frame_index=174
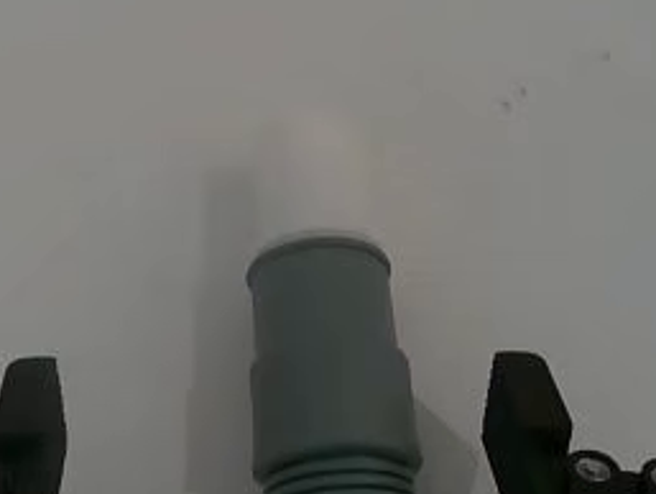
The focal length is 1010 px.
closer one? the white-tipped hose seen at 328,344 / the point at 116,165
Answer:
the white-tipped hose seen at 328,344
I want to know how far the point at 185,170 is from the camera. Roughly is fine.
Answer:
22 centimeters
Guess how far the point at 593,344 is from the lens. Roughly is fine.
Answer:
20 centimeters
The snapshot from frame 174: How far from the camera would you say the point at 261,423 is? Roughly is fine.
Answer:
16 centimeters
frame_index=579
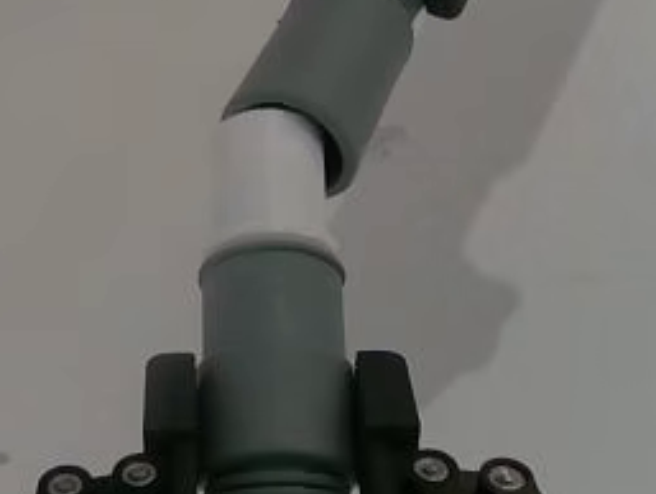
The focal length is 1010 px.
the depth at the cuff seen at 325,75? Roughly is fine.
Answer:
19 centimeters
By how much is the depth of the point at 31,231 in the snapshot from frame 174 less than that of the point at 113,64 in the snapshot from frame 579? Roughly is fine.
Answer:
29 centimeters
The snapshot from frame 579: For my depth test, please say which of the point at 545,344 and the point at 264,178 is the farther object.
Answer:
the point at 545,344
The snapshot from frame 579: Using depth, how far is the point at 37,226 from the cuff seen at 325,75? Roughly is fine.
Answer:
28 centimeters
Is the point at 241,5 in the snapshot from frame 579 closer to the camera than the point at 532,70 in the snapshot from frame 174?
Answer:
no
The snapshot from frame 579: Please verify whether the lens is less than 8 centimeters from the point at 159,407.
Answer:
no
